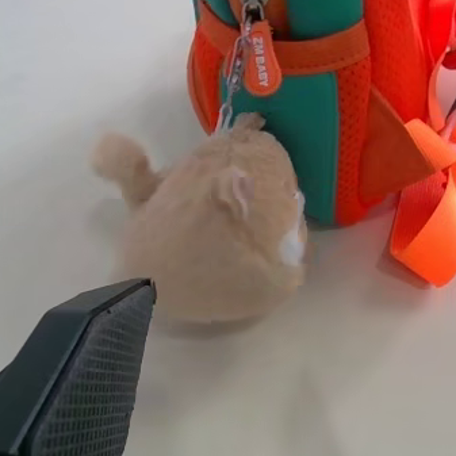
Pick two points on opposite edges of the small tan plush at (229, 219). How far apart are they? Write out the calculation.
Physical size ~ 6.4 cm
Edges: (125, 234), (303, 209)
Apparent size = sqrt((303 - 125)**2 + (234 - 209)**2) = 180 px
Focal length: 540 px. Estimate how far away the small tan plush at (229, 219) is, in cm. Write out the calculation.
Distance = focal length * physical size / apparent size = 540 * 6.4 / 180 = 19.2 cm
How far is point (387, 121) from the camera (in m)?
0.202
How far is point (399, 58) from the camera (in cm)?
19.7
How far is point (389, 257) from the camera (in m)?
0.243
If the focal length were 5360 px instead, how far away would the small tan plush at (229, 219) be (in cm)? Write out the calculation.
Distance = focal length * physical size / apparent size = 5360 * 6.4 / 180 = 190.6 cm
